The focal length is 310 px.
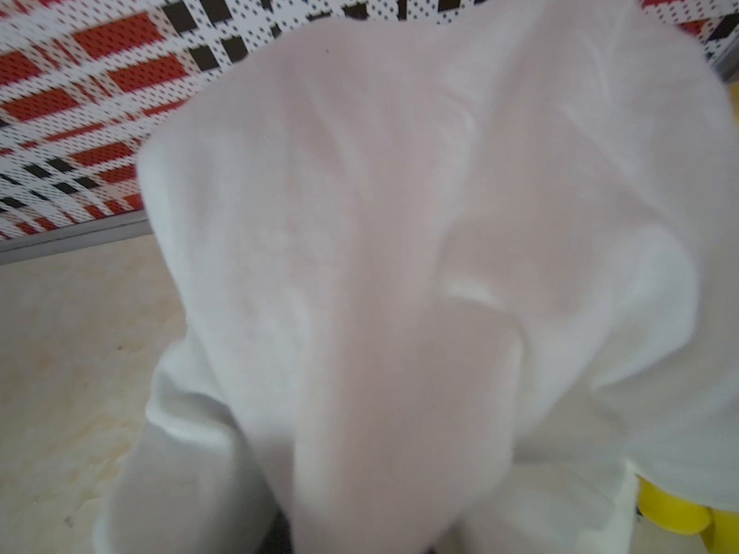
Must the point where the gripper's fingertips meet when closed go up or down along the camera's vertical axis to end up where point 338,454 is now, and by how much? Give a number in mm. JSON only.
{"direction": "up", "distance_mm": 19}

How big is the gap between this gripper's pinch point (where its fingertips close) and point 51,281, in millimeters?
477

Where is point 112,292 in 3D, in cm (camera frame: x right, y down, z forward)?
(-30.7, 1.7, 34.8)

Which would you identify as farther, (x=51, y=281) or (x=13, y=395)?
(x=51, y=281)

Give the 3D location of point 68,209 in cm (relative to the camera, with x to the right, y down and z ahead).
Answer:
(-42.1, -8.9, 40.1)

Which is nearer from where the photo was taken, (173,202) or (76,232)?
(173,202)

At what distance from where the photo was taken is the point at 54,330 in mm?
338

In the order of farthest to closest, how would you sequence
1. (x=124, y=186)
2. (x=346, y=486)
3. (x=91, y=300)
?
(x=124, y=186)
(x=91, y=300)
(x=346, y=486)

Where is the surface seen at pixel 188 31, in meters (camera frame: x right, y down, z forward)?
(-0.153, -0.194, 0.246)

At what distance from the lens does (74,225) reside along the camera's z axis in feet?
1.35

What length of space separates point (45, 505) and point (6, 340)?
19.3 centimetres

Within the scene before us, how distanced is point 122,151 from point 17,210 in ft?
0.67

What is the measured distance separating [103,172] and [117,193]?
3.8cm

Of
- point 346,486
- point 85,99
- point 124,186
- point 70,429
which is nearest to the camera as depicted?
point 346,486

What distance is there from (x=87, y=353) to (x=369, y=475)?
418 mm

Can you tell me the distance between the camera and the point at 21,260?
0.39m

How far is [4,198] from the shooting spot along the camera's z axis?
36.6 cm

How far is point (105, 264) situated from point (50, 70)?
197 mm

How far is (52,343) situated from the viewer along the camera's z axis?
333 mm

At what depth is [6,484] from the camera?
28.5 centimetres

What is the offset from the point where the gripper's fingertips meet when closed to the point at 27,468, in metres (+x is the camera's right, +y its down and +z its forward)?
(-0.335, 0.131, 0.194)

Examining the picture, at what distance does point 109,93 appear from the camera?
27.8 cm

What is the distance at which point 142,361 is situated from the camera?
31.6 cm

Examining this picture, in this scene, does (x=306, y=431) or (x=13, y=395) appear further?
(x=13, y=395)

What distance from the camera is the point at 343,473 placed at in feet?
0.18

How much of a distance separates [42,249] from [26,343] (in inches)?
5.14

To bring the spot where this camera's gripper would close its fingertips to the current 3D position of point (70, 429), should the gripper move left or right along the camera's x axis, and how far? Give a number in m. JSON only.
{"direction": "left", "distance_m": 0.299}
